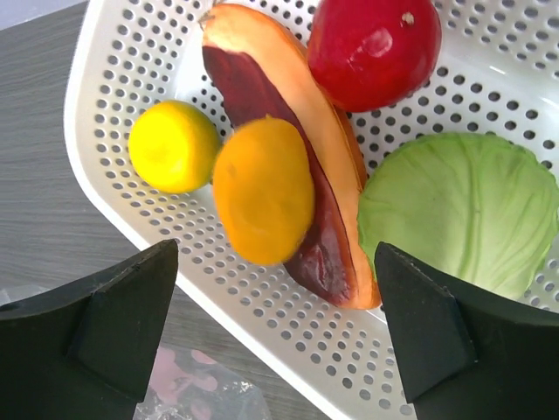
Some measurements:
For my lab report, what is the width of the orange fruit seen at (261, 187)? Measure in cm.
It's about 6.4 cm across.
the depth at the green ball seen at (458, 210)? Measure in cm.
Approximately 15.4 cm.
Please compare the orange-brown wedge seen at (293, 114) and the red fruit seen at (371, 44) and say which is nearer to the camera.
The red fruit is in front.
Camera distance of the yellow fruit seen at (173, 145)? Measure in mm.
Its depth is about 254 mm.
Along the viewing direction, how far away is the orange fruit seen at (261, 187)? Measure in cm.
Its depth is about 20.1 cm.
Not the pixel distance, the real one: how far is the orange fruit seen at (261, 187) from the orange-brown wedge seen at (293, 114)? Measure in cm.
approx 6.9 cm
